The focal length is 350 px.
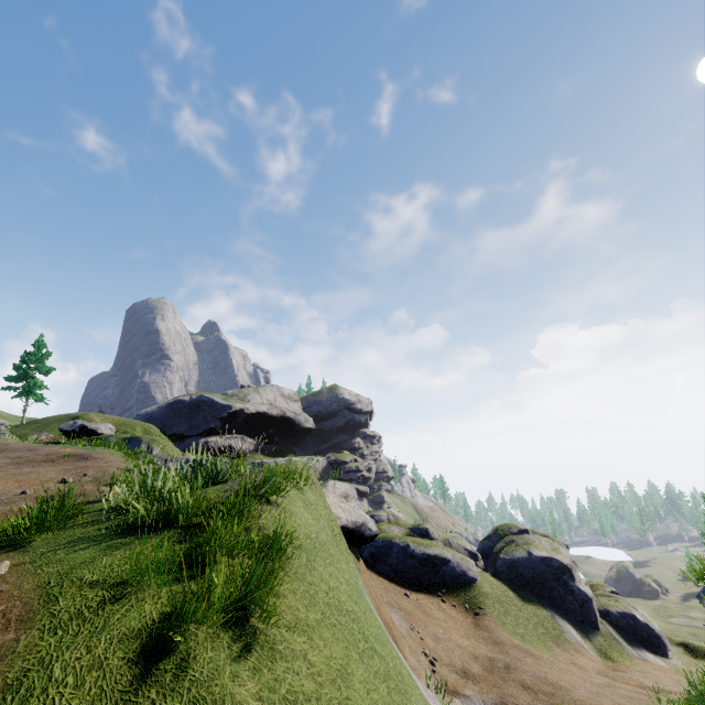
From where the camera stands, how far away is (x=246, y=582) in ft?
14.9

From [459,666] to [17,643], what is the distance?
16363 mm

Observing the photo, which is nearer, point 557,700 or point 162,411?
point 557,700

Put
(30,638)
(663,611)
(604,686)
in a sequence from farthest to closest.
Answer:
(663,611) → (604,686) → (30,638)

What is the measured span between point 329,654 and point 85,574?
339cm

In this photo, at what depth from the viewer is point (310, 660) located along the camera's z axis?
4.52 meters

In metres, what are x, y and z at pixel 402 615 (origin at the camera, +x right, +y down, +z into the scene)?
(2.31, 12.09, 16.22)

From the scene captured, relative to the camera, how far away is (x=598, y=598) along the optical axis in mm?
23312

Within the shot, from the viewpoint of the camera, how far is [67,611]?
12.0 ft

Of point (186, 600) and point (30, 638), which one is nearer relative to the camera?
point (30, 638)

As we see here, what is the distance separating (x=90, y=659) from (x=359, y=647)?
169 inches

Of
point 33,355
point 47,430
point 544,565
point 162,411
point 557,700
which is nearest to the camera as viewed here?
point 557,700

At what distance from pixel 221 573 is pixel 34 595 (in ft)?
6.40

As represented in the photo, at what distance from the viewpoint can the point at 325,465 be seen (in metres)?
62.7

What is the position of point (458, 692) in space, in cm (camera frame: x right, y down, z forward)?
(382, 1222, 1267)

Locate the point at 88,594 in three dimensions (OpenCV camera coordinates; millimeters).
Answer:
(-2932, 2687, 3918)

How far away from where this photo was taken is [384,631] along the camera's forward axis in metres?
8.49

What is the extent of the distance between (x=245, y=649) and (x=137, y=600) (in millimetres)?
1340

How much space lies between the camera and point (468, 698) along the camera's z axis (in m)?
12.4

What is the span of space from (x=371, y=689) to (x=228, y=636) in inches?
107

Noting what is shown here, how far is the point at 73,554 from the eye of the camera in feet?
15.4

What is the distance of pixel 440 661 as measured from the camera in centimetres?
1400
